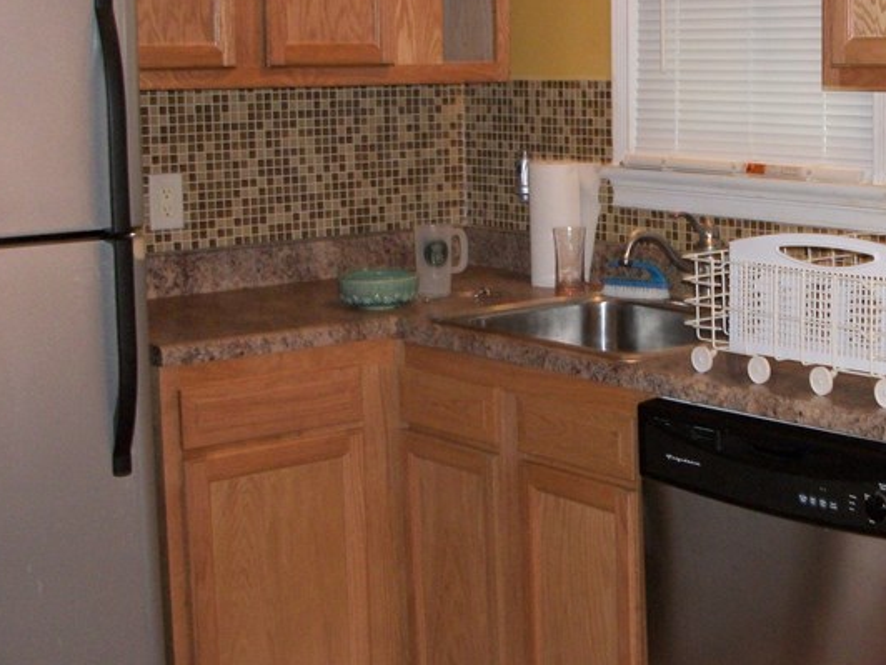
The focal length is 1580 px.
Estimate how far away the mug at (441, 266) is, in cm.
343.9
